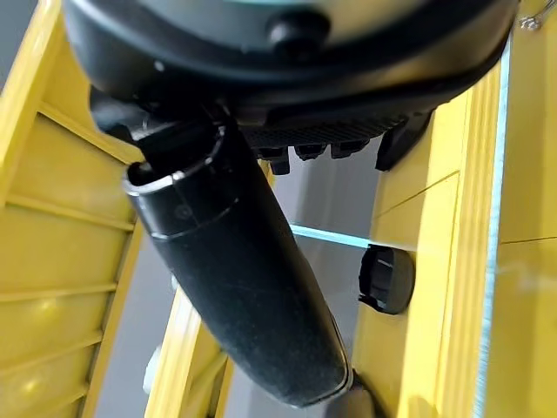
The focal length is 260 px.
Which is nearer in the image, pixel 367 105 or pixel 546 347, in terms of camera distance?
pixel 367 105

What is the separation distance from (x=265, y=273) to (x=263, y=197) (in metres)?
0.020

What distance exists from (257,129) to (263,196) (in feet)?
0.058

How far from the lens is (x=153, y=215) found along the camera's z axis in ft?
0.201

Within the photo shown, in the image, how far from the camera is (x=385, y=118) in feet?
0.222

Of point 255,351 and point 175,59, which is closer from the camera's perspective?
point 175,59

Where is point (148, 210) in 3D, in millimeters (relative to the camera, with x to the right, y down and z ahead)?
(-30, -1, 61)

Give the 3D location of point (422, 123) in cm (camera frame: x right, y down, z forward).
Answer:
(30.8, -19.7, 55.2)

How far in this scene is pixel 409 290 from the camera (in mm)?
476

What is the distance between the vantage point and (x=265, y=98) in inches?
2.22

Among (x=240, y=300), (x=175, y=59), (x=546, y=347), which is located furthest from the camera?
(x=546, y=347)

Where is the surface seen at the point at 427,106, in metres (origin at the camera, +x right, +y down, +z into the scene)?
(0.037, -0.027, 0.064)

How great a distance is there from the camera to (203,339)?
0.436 meters

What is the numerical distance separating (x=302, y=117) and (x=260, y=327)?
59 millimetres

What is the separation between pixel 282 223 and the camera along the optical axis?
0.074 meters

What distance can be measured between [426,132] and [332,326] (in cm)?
60.7

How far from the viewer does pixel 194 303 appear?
7.5cm

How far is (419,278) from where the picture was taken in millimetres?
475

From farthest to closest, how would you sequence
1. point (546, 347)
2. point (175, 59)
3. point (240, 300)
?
point (546, 347) > point (240, 300) > point (175, 59)

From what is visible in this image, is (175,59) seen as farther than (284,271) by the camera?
No

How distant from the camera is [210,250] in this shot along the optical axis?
0.210ft

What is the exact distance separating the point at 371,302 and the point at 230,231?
61.3cm

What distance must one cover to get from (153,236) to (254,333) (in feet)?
0.130
